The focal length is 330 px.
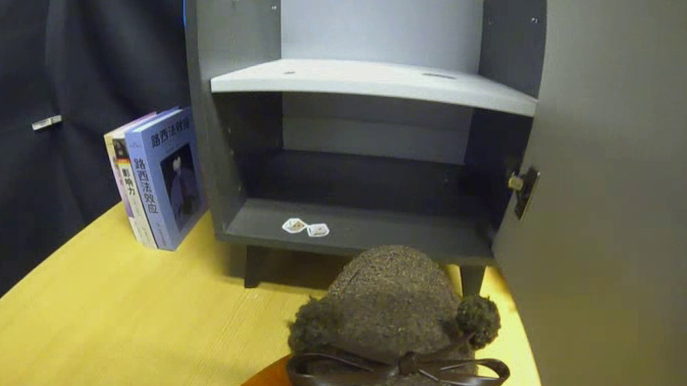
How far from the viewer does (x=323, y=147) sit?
0.615 meters

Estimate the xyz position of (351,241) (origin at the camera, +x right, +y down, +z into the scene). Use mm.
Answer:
(9, 62, 365)

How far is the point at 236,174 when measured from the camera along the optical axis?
0.405 meters

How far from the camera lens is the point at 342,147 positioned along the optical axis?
61.2cm

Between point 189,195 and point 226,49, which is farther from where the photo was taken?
point 189,195

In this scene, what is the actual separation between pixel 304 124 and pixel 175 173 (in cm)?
24.7

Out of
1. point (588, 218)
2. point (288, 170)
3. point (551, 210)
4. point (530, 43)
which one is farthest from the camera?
point (288, 170)

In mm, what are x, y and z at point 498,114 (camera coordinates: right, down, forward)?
(206, -122, 399)

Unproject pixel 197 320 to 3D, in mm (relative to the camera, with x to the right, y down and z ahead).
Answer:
(-190, 189, 376)

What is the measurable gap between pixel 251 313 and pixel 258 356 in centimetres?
7.8

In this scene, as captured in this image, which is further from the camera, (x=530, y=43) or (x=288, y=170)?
(x=288, y=170)

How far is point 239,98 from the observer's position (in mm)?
383

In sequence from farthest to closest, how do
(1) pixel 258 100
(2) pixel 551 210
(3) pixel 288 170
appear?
1. (3) pixel 288 170
2. (1) pixel 258 100
3. (2) pixel 551 210

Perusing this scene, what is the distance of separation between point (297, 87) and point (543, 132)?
234mm

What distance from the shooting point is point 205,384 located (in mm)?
288

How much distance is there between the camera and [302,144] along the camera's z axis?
61.4cm

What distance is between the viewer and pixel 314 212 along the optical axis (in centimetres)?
41.8

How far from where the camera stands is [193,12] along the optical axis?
0.821 feet

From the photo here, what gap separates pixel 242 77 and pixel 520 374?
19.79 inches

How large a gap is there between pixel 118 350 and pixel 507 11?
723 millimetres

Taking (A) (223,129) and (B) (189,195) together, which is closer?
(A) (223,129)

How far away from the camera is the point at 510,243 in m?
0.311

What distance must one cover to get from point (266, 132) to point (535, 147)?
0.379 metres
